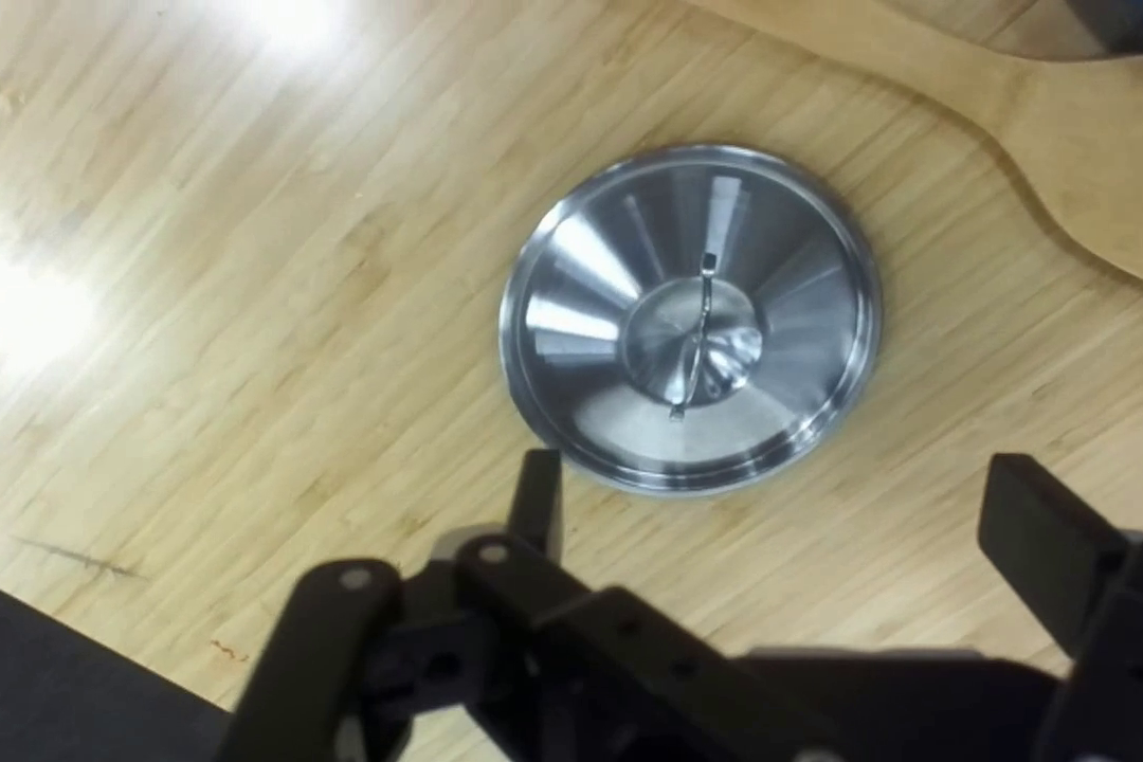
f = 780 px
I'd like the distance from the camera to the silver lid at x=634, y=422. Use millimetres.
257 mm
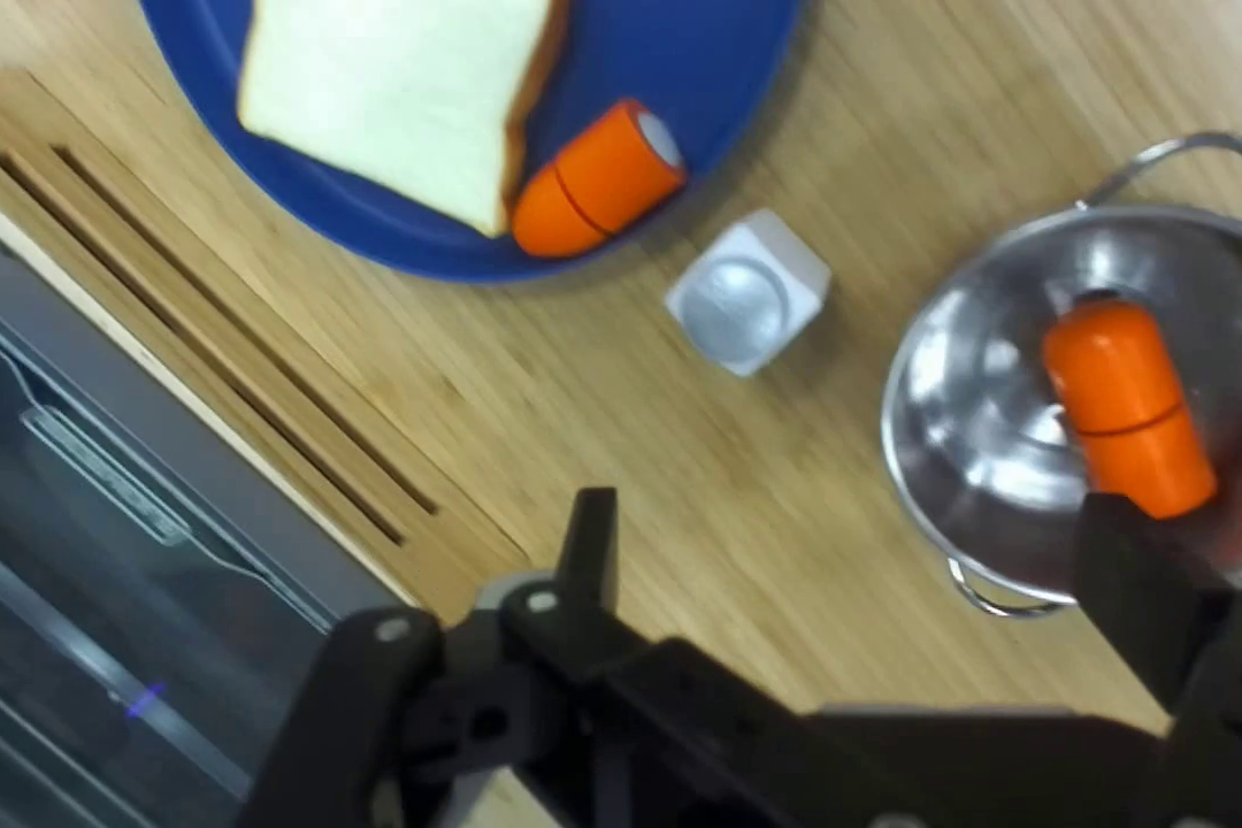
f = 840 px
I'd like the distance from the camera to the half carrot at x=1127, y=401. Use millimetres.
250 mm
